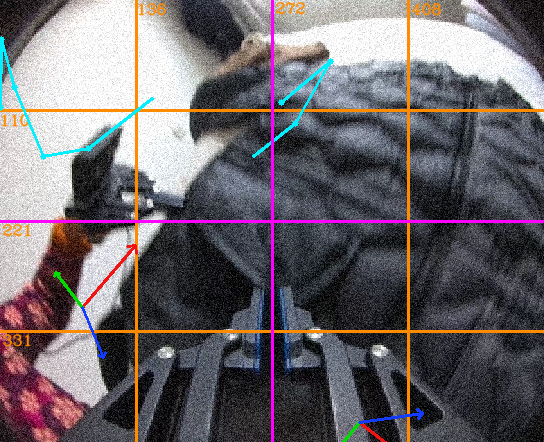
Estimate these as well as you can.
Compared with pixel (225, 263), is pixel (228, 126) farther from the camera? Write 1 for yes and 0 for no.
1
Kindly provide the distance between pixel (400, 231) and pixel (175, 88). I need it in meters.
1.606 metres.
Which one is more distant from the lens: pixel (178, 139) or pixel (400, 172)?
Pixel (178, 139).
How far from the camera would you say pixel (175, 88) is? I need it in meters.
1.082 metres.
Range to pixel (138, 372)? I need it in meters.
0.048 metres.
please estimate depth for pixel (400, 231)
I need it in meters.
0.130 metres.
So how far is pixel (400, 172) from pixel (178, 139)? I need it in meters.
1.364 metres.
